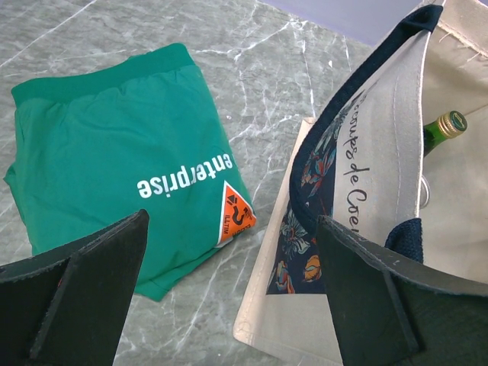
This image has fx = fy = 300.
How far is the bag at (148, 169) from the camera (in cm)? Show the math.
Physical size ~ 22.8 cm
Endpoints: (22, 217), (226, 140)
Apparent size = sqrt((226 - 22)**2 + (217 - 140)**2) = 218 px
Distance = focal length * physical size / apparent size = 300 * 22.8 / 218 = 31.4 cm
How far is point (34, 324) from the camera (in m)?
0.07
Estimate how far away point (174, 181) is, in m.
0.34
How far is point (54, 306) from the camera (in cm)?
7.6
